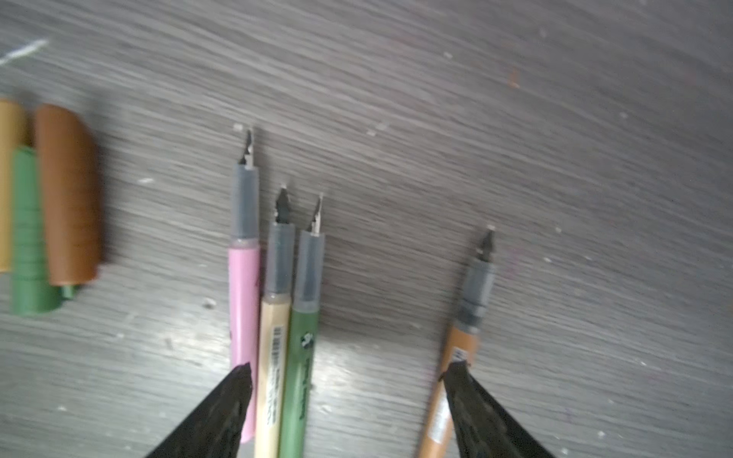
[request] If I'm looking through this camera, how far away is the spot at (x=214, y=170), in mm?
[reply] 107mm
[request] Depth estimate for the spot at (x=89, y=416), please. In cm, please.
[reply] 11.3cm
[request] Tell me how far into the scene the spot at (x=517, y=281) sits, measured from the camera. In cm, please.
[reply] 12.5cm
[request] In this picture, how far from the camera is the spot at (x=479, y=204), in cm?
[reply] 11.9cm
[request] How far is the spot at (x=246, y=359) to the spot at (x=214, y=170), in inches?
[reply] 3.0in
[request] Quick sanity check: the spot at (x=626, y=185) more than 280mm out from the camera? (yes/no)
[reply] No
